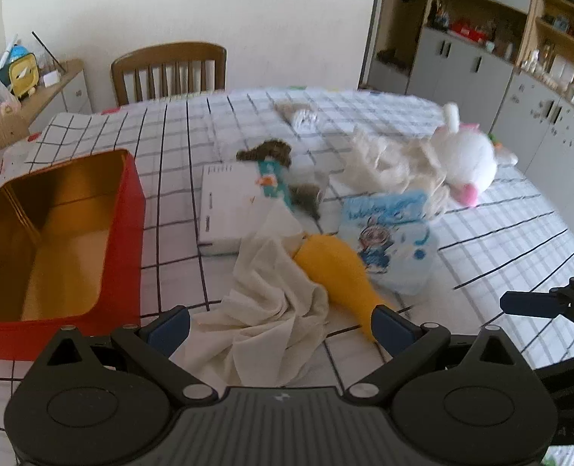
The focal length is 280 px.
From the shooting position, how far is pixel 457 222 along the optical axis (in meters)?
0.298

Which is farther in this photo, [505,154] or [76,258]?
[505,154]

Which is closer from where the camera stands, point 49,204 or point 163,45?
point 49,204

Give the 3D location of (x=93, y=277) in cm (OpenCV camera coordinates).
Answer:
(-17.7, 4.0, 21.4)

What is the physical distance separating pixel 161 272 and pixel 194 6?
1.085 meters

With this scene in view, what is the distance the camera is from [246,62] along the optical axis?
41.01 inches

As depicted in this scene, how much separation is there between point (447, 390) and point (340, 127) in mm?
433

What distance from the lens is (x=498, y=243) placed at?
0.927 feet

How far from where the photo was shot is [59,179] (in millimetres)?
226

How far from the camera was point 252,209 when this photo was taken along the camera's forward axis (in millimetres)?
246

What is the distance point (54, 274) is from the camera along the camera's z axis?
0.680 ft

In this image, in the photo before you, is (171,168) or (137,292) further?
(171,168)

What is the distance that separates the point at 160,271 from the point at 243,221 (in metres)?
0.083

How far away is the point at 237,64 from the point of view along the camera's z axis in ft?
3.384

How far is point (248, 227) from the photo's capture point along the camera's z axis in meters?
0.232

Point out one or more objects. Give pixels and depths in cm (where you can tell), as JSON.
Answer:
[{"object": "checked tablecloth", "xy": [511, 253], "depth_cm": 27.3}, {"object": "yellow rubber duck", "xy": [337, 275], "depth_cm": 20.1}, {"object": "small clear wrapper", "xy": [303, 118]}, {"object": "wooden chair", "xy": [169, 71], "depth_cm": 90.5}, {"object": "white flat box", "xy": [231, 207], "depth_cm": 24.6}, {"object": "crumpled cream cloth", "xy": [268, 302], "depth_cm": 19.5}]

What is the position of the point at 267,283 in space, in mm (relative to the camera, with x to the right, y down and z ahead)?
(-14, 36, 201)

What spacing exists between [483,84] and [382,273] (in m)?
2.249
